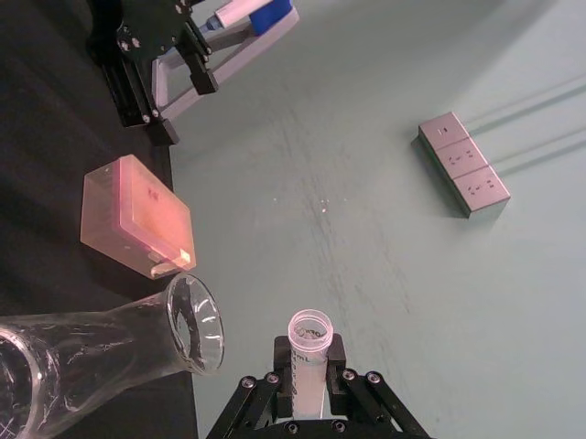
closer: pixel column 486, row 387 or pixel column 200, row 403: Pixel column 486, row 387
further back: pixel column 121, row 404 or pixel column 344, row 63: Pixel column 344, row 63
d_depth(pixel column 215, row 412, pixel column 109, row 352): 60.1 cm
